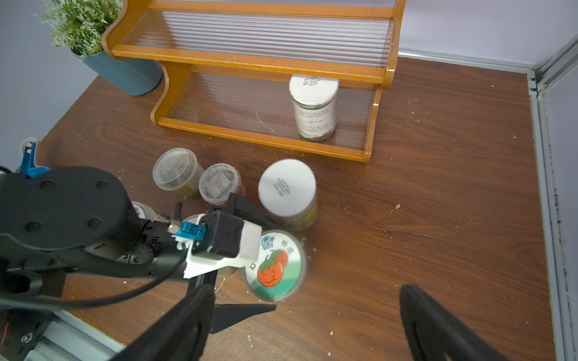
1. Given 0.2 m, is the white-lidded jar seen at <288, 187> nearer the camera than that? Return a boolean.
false
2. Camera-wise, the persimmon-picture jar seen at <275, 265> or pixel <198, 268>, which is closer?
pixel <198, 268>
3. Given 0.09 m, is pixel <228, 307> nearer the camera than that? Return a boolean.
false
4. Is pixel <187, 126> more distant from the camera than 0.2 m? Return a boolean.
true
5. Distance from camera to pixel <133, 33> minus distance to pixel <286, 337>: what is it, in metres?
0.077 m
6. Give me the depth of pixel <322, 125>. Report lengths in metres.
0.387 m
